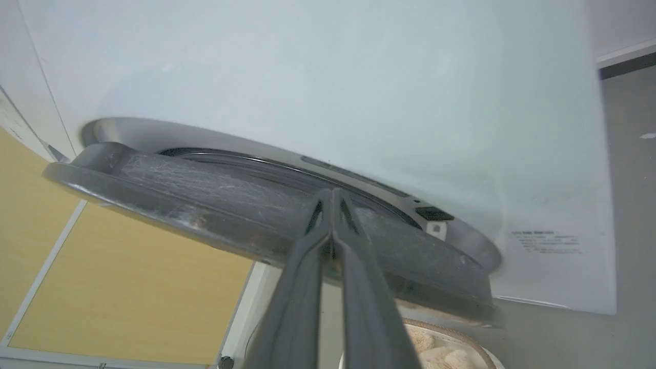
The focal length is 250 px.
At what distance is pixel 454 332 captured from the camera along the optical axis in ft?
1.419

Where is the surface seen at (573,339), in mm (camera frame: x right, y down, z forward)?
(435, 278, 419)

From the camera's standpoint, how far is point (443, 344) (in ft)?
1.533

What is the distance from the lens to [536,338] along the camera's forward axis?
1.493 feet

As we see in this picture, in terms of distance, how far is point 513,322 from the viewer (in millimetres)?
488

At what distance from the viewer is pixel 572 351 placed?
0.413 m

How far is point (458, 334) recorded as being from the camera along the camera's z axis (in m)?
0.426

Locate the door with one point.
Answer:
(205, 190)

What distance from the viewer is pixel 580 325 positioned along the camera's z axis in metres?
0.420

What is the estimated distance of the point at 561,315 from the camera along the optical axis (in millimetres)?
444
